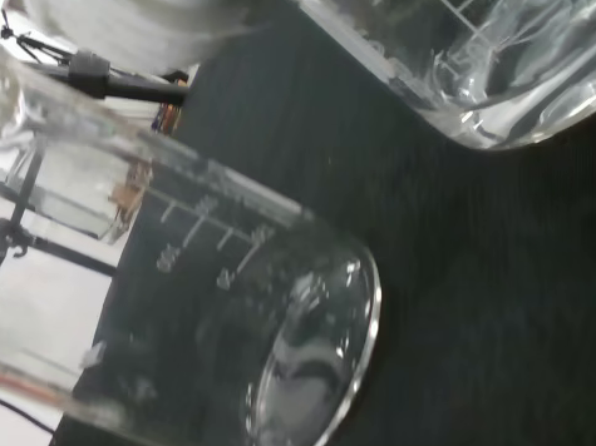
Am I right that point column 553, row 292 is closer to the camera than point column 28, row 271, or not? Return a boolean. true
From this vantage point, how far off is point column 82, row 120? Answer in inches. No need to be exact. 6 in
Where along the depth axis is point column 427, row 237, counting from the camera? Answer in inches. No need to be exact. 7 in
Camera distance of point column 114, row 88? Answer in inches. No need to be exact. 24 in
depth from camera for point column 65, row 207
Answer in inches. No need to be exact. 6 in
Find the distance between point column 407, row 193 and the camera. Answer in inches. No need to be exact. 7 in
